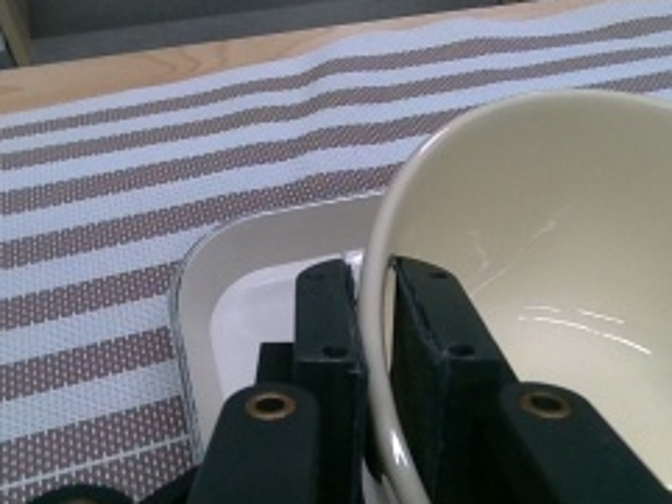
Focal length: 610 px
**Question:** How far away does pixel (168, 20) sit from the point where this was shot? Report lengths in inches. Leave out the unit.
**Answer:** 54.1

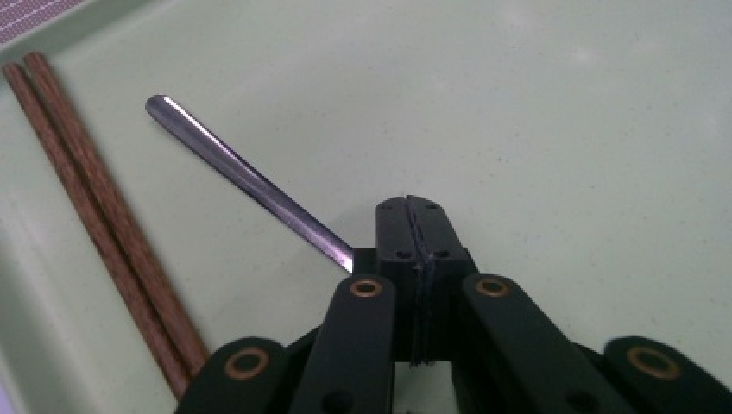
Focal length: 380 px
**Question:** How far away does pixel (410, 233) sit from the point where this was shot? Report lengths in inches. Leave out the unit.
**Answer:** 3.4

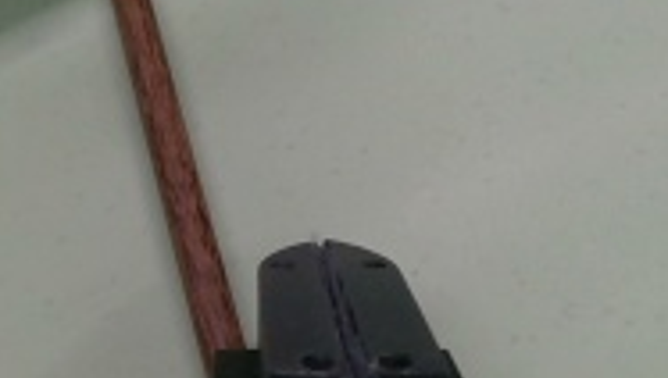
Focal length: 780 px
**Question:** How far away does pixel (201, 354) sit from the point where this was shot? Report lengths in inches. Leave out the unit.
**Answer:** 4.4

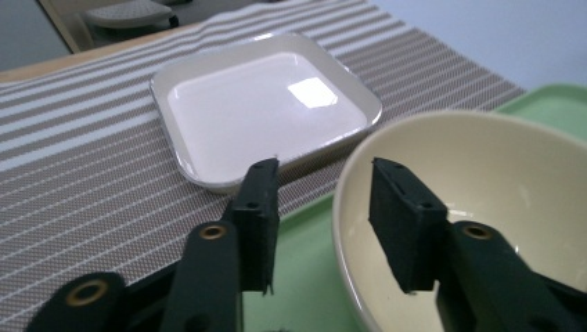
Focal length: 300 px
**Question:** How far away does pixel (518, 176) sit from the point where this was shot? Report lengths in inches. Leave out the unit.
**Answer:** 5.6

